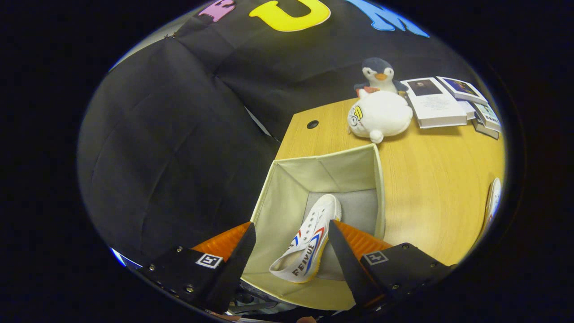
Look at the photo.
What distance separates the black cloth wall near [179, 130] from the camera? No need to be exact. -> 54 cm.
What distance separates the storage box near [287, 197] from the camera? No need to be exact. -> 30 cm.
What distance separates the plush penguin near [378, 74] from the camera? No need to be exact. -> 28 cm.
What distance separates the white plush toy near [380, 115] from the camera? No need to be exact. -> 30 cm.
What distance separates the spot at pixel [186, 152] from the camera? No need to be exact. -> 59 cm.
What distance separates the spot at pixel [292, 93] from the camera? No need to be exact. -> 69 cm.
